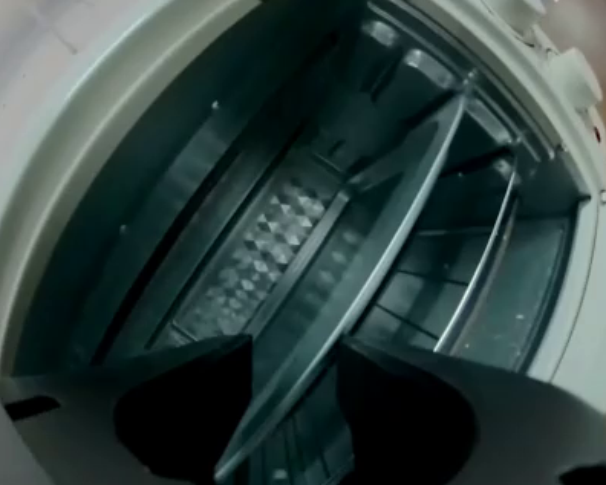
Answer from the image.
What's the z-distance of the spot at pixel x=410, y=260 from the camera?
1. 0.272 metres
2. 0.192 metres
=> 1
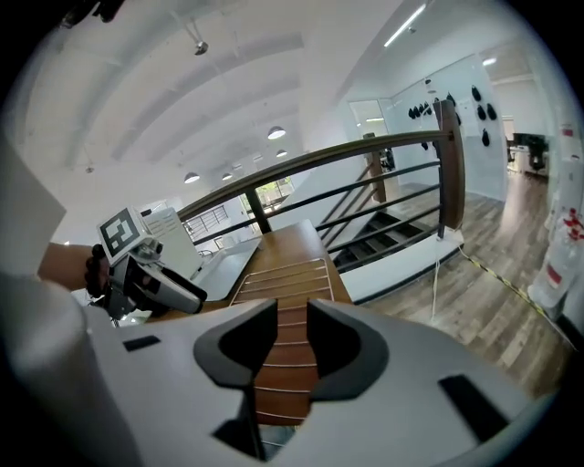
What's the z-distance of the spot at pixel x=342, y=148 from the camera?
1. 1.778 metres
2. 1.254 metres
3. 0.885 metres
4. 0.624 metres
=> 4
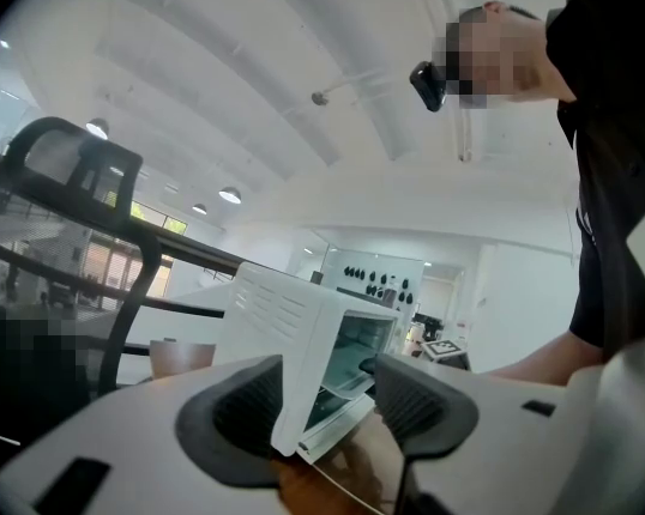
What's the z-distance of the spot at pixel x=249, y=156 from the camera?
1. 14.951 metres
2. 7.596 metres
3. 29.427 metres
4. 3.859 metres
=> 4
